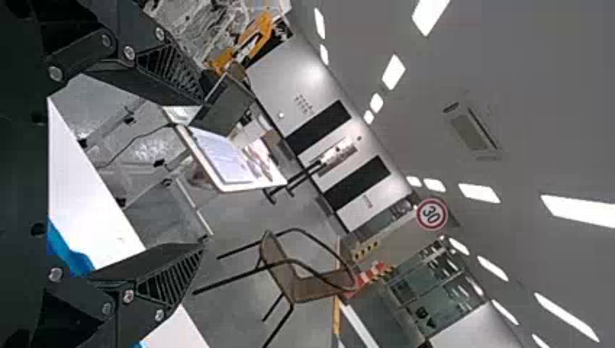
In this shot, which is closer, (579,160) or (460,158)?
(579,160)

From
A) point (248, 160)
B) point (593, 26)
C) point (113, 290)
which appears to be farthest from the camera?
point (593, 26)

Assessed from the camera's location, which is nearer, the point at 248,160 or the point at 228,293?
the point at 248,160

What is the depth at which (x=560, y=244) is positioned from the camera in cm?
379.6

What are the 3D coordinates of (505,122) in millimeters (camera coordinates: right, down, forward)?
(2006, -520, 3252)

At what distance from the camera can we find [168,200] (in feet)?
6.990

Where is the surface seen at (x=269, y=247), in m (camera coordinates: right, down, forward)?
(-0.256, 0.442, 1.862)

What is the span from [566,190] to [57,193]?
384.8cm

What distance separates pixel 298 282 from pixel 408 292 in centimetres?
864.7

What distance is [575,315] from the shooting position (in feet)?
15.279

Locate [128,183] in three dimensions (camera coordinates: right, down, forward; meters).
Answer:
(-0.681, 0.041, 1.159)

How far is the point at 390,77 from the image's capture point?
17.450ft

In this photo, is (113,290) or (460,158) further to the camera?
(460,158)

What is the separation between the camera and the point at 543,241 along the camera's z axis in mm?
4136

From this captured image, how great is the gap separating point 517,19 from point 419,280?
8629 mm

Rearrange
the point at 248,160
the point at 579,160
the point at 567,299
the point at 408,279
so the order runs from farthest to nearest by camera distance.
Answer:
1. the point at 408,279
2. the point at 567,299
3. the point at 579,160
4. the point at 248,160

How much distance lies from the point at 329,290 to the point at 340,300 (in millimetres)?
2793

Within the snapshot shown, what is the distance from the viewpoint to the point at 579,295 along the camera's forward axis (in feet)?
13.644

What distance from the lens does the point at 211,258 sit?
215.0 centimetres

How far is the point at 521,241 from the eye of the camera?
4.766 m

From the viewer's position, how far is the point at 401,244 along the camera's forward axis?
7663 mm

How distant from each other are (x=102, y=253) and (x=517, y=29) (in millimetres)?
2941

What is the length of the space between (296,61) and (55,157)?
27.399ft
